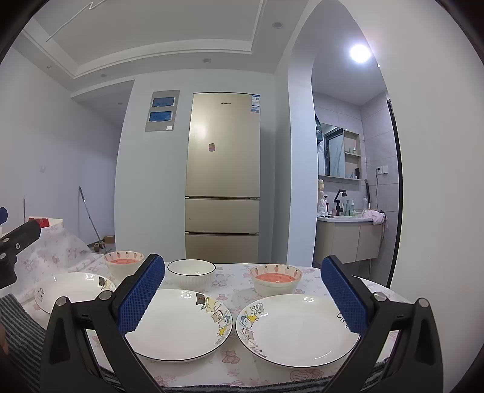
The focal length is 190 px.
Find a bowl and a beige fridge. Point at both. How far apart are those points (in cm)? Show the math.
Bowl: pixel (274, 283), depth ≈ 33.6 cm
Beige fridge: pixel (222, 197), depth ≈ 123.4 cm
Offset across the image ≈ 26.6 cm
Depth offset = 123.4 − 33.6 = 89.8 cm
Distance = √(offset across the image² + depth offset²) = √(26.6² + 89.8²) = 93.7 cm
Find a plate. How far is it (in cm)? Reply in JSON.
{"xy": [291, 330], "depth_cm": 24.6}
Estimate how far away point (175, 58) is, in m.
1.469
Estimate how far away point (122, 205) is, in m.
1.629
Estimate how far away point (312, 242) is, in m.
1.376
